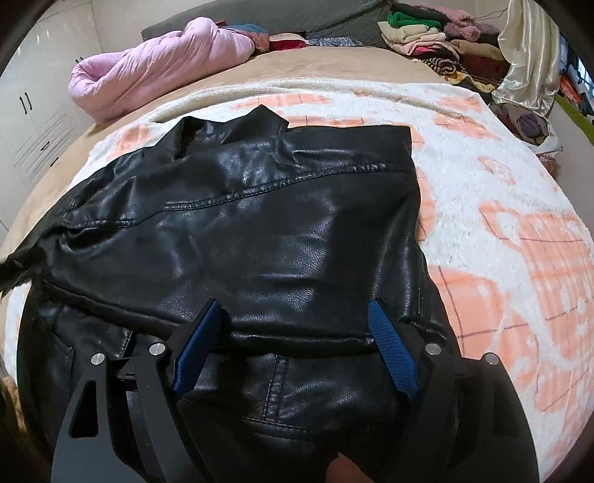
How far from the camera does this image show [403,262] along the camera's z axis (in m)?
0.121

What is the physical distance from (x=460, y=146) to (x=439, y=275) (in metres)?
0.223

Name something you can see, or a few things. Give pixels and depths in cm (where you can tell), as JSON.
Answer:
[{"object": "black leather jacket", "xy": [237, 230], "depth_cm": 15.7}, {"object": "tan bed", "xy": [334, 67], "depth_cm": 57.4}, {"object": "rolled pink quilt", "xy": [156, 67]}]

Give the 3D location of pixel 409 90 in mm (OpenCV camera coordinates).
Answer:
(268, -358, 395)

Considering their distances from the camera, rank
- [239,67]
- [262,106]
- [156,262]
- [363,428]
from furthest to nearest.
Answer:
[239,67] > [262,106] > [156,262] > [363,428]

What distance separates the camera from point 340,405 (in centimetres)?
9.1

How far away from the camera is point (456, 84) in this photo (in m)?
0.860

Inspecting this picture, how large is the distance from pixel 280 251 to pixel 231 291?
38 mm

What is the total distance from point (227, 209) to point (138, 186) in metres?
0.121

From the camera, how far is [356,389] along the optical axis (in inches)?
3.75

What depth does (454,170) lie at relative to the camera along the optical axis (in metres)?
0.202

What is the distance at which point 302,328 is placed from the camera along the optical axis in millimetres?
112

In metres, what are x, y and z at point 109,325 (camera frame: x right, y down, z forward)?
(-0.144, 0.063, 0.124)

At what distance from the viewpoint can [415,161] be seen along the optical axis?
214mm

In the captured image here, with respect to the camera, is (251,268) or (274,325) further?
(251,268)

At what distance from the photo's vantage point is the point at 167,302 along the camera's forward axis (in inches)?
5.12

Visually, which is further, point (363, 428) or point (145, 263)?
point (145, 263)

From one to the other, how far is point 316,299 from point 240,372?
0.196ft
